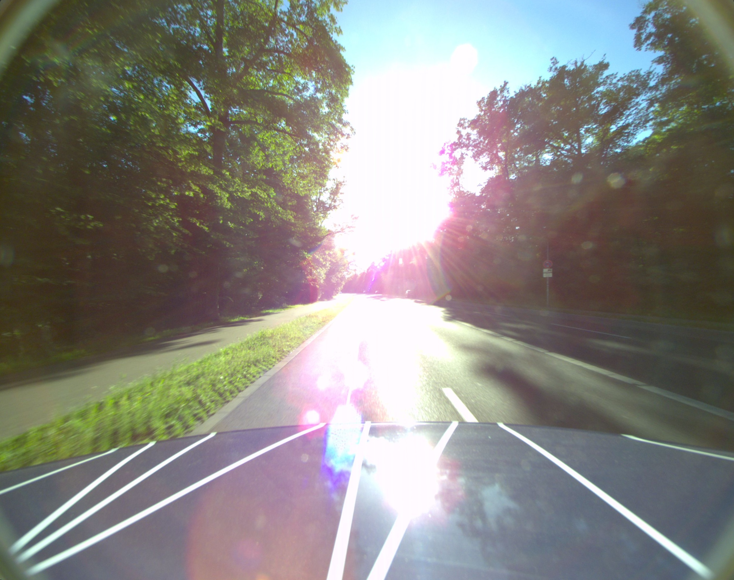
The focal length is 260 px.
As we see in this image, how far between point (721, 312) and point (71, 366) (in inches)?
920

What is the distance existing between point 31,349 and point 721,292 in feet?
78.4

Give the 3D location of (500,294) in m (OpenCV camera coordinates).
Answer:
(16.04, 0.20, 31.28)

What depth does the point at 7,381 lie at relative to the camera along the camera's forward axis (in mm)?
5091

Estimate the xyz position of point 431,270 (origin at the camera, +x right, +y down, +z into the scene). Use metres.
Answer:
(15.88, -5.67, 64.78)

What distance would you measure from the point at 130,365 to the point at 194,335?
4.18 m

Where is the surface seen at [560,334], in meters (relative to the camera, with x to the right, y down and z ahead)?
(6.38, 1.38, 8.58)

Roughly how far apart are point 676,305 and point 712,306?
1.25 metres

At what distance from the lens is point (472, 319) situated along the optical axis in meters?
13.3

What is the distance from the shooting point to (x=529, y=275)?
28171 mm

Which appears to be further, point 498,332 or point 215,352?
point 498,332

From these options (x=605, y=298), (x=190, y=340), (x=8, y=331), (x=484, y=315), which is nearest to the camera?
(x=8, y=331)

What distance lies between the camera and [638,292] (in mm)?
15812

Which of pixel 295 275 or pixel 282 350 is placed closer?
pixel 282 350

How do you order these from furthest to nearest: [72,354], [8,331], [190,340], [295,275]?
[295,275] → [190,340] → [72,354] → [8,331]

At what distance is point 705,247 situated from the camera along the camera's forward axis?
13.2 m

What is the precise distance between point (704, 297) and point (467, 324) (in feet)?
38.0

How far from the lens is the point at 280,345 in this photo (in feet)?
25.5

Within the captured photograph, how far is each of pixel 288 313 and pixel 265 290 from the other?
4.14 meters

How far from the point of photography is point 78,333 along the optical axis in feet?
23.8

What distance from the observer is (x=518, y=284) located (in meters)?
28.3

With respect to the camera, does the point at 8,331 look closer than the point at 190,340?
Yes

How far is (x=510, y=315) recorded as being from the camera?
1431 cm
